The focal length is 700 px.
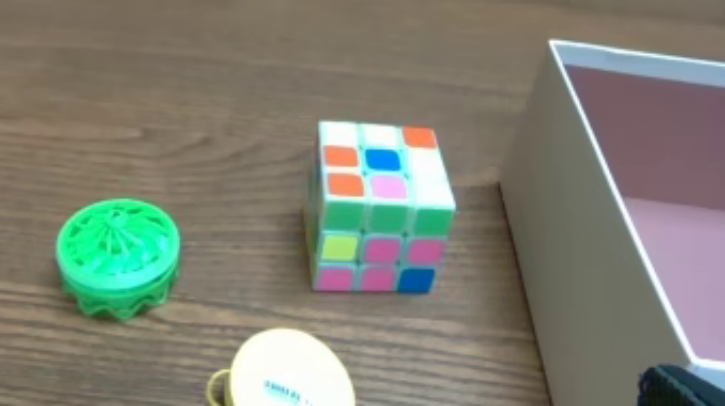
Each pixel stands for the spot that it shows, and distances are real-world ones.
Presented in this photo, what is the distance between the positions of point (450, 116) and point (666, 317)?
252mm

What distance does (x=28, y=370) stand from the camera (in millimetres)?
266

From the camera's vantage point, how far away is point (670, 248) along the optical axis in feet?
1.265

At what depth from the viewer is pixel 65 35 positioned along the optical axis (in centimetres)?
45.3

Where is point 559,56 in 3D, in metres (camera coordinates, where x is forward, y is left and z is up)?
(0.337, -0.093, 0.070)

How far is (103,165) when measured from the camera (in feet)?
1.184

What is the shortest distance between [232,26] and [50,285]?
0.859ft

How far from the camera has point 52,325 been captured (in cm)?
28.3

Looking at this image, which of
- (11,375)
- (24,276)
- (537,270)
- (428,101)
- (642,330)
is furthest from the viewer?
(428,101)

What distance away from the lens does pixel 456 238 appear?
1.203 ft

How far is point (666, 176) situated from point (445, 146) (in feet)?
0.400

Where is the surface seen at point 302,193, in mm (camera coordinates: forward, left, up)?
(372, 33, 6)

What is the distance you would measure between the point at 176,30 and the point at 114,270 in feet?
0.827

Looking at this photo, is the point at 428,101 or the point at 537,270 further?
the point at 428,101

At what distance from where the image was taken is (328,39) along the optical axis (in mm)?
504

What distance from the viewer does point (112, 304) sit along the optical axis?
0.931 ft

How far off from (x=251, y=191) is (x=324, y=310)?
85 millimetres

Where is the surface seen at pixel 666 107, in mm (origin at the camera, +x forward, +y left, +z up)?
(363, -153, 49)

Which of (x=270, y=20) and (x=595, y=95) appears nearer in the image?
(x=595, y=95)

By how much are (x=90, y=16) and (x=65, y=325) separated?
278 mm

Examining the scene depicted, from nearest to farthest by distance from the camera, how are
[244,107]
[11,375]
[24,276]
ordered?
1. [11,375]
2. [24,276]
3. [244,107]

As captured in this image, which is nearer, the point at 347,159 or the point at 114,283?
the point at 114,283

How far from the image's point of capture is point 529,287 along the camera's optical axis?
0.340 metres
